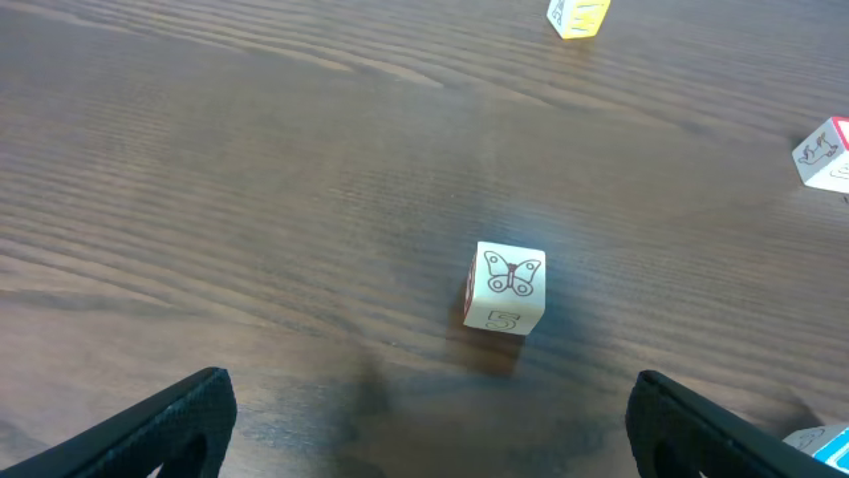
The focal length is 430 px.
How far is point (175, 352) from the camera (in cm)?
18.7
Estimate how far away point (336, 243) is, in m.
0.22
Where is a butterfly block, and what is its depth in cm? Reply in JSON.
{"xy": [506, 283], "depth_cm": 17.8}
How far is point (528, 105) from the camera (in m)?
0.28
